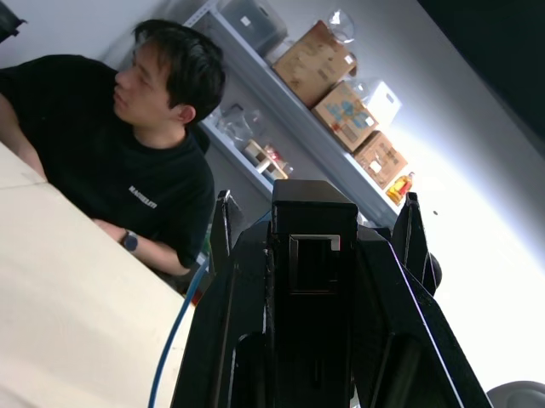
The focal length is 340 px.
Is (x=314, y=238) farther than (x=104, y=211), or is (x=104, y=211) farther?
(x=104, y=211)

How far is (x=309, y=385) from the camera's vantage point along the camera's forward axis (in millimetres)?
82

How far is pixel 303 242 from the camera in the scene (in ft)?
0.270

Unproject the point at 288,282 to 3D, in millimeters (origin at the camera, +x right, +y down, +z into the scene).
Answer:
(4, 19, 83)

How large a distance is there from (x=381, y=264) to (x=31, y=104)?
3.265 ft

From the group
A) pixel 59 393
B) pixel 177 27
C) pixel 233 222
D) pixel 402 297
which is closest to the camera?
pixel 402 297

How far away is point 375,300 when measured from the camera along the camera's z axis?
65 millimetres

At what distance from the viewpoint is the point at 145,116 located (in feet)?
2.546

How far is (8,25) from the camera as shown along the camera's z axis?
1.840 feet

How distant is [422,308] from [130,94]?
804mm

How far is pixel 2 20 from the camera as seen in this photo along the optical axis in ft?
1.800

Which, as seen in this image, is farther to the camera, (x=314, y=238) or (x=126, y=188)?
(x=126, y=188)

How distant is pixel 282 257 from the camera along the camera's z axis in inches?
3.26

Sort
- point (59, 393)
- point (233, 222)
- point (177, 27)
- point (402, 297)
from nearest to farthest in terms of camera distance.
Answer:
point (402, 297)
point (233, 222)
point (59, 393)
point (177, 27)

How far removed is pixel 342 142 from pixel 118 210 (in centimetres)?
115.2

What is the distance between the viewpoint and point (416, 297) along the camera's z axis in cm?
6.5

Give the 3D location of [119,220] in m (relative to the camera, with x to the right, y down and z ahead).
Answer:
(-0.385, 0.038, 0.837)

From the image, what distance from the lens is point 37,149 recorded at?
2.641 feet

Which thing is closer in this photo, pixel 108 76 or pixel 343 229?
pixel 343 229

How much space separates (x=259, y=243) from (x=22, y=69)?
102.5 cm

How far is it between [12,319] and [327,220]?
0.340 m

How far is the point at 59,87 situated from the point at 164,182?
1.102ft

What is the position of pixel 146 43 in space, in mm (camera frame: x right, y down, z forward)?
(-269, -347, 709)
